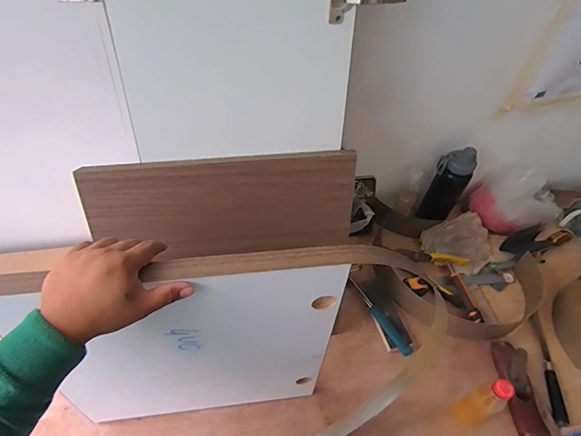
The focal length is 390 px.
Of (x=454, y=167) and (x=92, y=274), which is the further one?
(x=454, y=167)

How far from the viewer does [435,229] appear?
3.394 ft

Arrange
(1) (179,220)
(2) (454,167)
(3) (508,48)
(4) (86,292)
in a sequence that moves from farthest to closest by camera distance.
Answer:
(2) (454,167) > (3) (508,48) > (1) (179,220) > (4) (86,292)

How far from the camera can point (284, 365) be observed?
26.83 inches

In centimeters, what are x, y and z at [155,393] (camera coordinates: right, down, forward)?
(-27.0, 35.0, 75.3)

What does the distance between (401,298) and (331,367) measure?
0.23 metres

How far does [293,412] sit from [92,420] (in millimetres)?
396

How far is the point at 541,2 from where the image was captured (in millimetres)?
732

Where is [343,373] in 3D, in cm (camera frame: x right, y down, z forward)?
(11.1, 33.3, 83.5)

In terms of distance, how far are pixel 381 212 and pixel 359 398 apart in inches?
18.06

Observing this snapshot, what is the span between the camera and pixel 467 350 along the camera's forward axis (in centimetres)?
88.8

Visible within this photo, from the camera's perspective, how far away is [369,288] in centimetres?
93.2

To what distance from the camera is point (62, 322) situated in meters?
0.37

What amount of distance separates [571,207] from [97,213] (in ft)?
4.00

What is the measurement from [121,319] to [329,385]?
55.6cm

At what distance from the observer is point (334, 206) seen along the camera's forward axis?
0.71 metres

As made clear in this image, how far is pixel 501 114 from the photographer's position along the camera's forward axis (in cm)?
92.0

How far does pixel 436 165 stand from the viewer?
97.7 centimetres

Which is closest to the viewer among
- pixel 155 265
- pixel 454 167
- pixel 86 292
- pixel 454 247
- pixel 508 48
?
pixel 86 292

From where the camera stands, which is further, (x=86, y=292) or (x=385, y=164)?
(x=385, y=164)

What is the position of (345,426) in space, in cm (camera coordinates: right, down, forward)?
(9.9, 38.5, 71.8)

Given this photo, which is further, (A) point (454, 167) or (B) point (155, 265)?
(A) point (454, 167)

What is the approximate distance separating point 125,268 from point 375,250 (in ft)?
0.97
